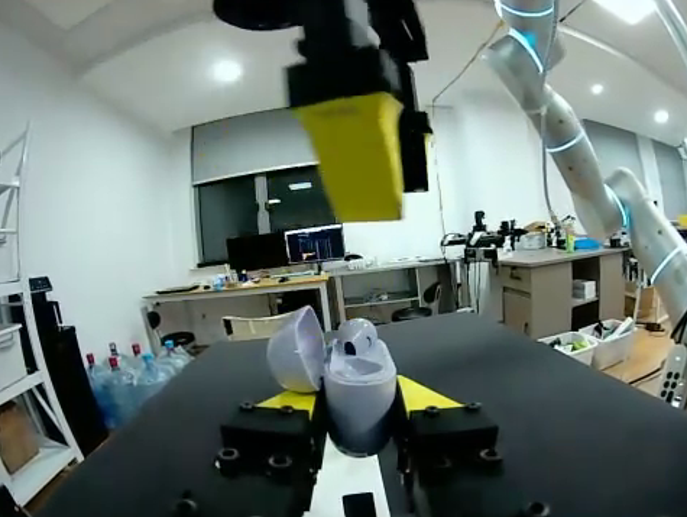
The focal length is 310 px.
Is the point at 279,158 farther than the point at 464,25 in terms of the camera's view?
Yes

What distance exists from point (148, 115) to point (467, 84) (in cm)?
313.0

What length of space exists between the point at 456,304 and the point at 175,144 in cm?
332.6

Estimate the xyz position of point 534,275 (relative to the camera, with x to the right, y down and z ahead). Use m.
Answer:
(1.132, 0.100, 1.556)

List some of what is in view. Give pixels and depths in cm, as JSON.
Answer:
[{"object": "raised lid", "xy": [298, 346], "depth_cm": 10.0}]

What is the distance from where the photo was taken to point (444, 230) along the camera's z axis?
9.277 feet

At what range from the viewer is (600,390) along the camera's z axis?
24.8 cm

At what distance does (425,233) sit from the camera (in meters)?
2.830

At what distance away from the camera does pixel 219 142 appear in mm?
2904

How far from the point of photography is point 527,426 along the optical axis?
0.796ft

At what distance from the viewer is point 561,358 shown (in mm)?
363

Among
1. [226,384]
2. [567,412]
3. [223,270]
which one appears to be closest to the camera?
[567,412]

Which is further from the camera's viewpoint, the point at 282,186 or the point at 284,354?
the point at 282,186

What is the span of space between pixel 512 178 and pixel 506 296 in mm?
1541

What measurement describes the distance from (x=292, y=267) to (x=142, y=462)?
8.126 ft

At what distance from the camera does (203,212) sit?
9.783 feet

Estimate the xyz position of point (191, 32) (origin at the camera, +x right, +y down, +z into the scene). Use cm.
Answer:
(-100.3, -145.7, 138.3)

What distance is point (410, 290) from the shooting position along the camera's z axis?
107.22 inches
